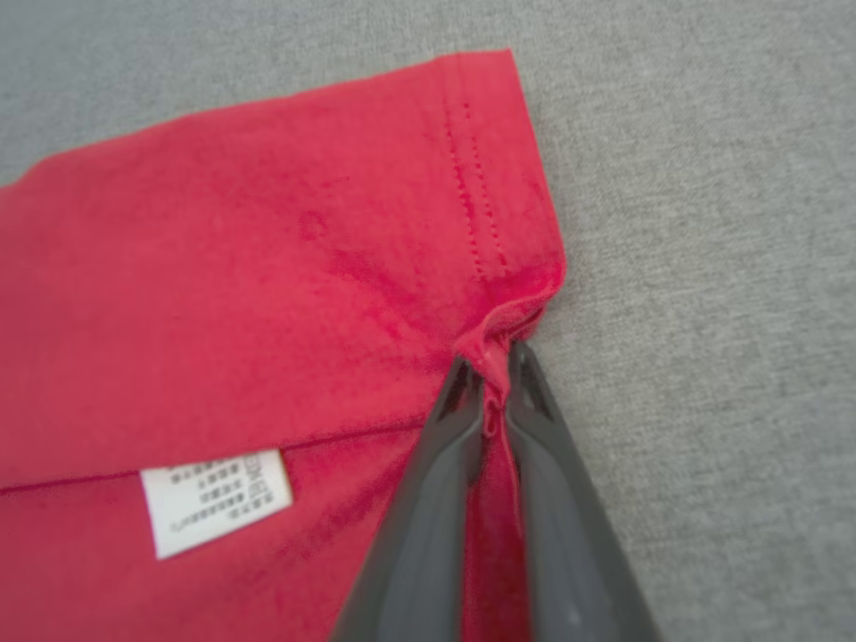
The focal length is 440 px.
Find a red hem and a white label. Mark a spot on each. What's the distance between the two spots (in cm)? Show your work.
Red hem: at (491, 366), depth ≈ 8.7 cm
White label: at (215, 499), depth ≈ 9.0 cm
Offset in the image plane ≈ 6.4 cm
Depth offset = 9.0 − 8.7 = 0.3 cm
Distance = √(offset in the image plane² + depth offset²) = √(6.4² + 0.3²) = 6.4 cm
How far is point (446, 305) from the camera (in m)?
0.10
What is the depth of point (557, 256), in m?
0.10
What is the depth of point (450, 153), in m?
0.10
